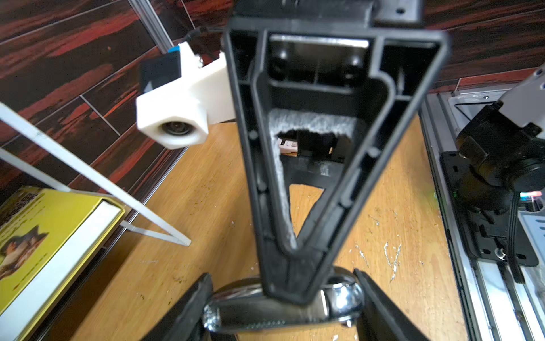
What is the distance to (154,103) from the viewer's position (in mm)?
100

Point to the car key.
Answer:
(235, 309)

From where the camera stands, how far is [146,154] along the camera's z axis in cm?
58.3

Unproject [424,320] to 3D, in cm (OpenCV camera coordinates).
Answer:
(19.0, 18.2, 25.1)

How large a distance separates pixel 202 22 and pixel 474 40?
2.180ft

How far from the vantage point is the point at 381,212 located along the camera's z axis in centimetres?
35.2

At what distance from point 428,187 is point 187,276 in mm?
486

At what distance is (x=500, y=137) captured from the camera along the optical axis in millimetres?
232

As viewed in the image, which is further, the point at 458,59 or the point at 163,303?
the point at 458,59

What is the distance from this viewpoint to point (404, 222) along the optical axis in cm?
33.2

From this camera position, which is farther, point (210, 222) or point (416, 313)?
point (210, 222)

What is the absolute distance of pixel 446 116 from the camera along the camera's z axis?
1.478 ft

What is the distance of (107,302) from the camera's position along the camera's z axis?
38.0 cm

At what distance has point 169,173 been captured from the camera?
23.77 inches

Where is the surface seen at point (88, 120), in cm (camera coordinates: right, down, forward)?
(-45.4, -11.5, 45.4)

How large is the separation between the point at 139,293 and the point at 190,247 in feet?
0.385

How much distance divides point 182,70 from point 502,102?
1.108ft

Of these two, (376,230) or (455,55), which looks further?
(455,55)
